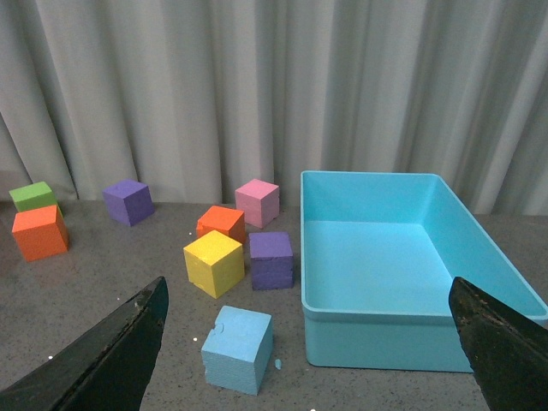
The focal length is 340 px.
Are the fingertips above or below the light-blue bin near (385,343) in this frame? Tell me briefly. The fingertips appear above the light-blue bin near (385,343) in the frame.
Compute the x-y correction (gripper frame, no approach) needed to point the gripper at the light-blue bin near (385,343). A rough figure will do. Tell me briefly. You'd move 0.11 m right and 0.23 m down.
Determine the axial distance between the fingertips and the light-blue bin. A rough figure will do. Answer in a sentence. The gripper's remaining advance to be level with the light-blue bin is 0.16 m.
